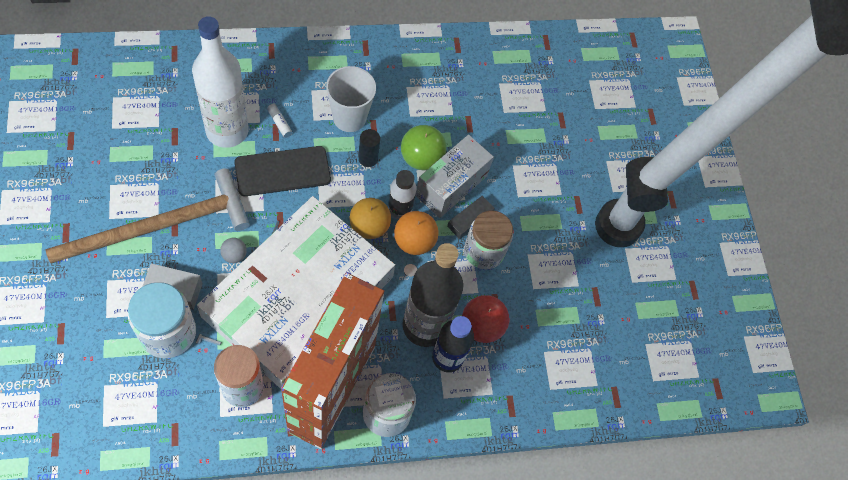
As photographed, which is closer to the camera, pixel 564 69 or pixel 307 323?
pixel 307 323

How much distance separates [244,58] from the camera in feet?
5.64

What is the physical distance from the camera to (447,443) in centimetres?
146.2

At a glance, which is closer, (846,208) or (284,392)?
(284,392)

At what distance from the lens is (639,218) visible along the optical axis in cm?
157.3

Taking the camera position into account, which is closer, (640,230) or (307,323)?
(307,323)

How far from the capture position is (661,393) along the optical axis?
5.026 ft

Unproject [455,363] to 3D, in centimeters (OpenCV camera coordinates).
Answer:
(5.0, 19.6, 146.5)

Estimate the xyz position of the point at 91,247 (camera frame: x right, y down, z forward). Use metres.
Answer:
(-0.545, 0.012, 1.516)

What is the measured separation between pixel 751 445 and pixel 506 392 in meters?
1.12

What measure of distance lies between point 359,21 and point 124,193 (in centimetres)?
134.2

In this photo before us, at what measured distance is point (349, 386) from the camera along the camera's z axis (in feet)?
4.63

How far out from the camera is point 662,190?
4.824 feet

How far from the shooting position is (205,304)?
4.775ft

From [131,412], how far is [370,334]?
0.40 m

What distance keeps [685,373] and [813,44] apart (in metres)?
0.63

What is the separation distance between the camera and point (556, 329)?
156.0cm
